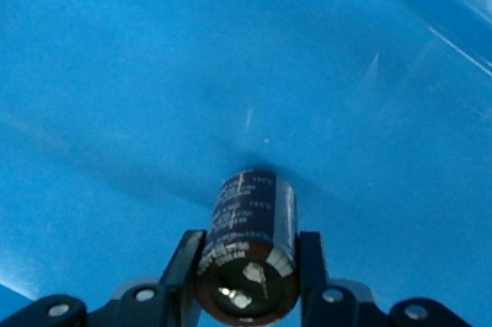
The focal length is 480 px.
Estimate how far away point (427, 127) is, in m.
0.178
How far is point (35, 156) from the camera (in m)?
0.184
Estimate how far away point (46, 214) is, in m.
0.193
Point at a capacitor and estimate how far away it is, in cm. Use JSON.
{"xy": [249, 232], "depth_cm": 14.0}
